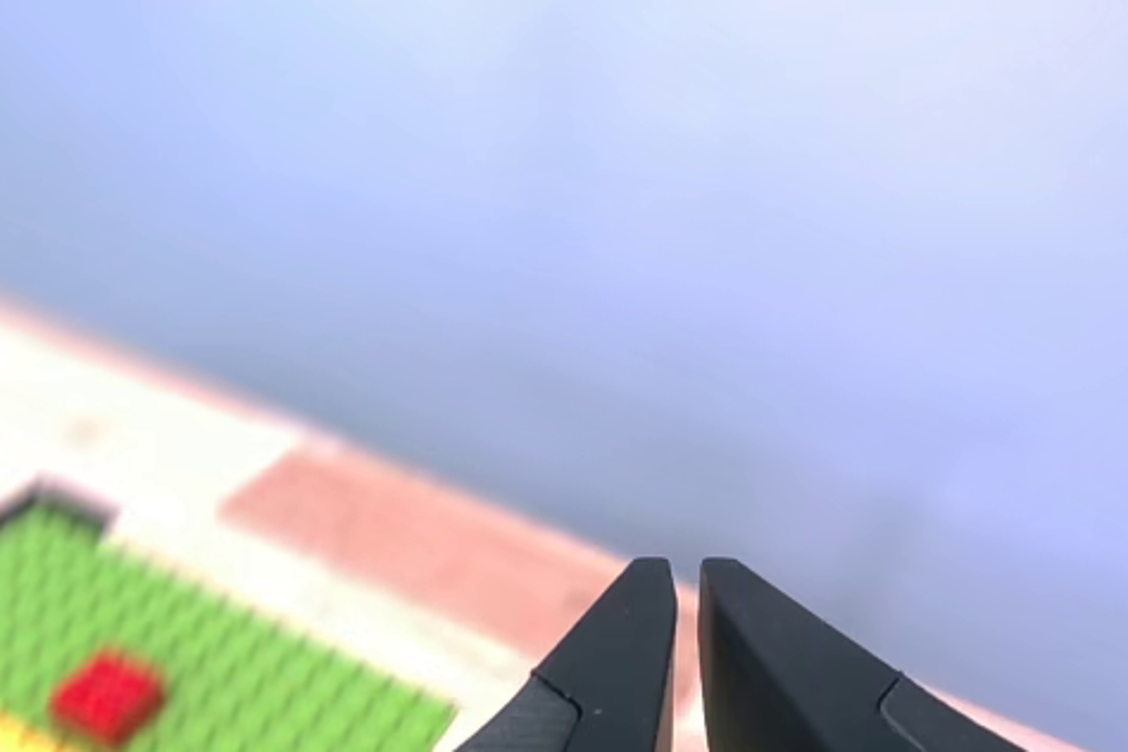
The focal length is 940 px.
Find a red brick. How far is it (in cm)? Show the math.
Position in the image: (108, 696)
Edge pixels: (79, 669), (139, 729)
Apparent span = sqrt((139 - 79)^2 + (729 - 669)^2) = 85 px
Actual span ≈ 3.8 cm
Depth = focal length * actual span / apparent span = 940 * 3.8 / 85 = 42.0 cm
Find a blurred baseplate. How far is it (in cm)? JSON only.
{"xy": [241, 681], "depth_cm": 43.6}
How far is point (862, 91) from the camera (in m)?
0.870
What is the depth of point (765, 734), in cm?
7.8
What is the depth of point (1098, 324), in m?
0.888
